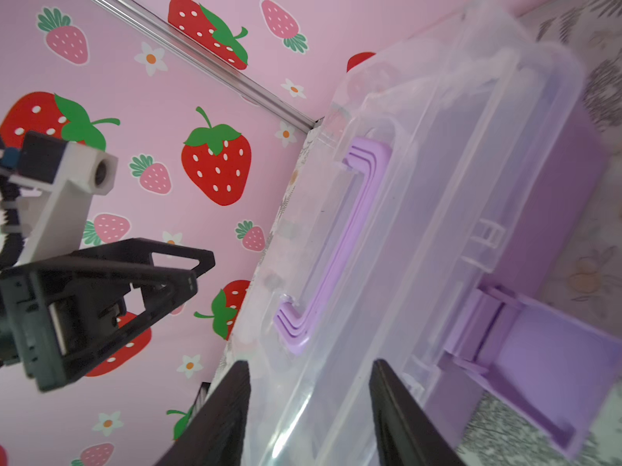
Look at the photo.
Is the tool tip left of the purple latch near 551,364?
yes
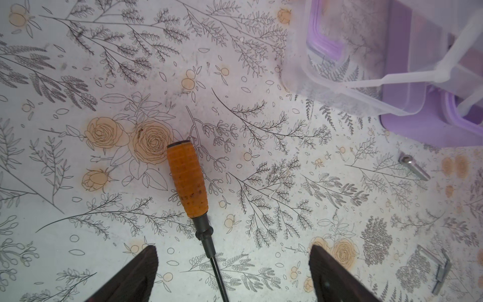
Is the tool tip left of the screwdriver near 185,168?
no
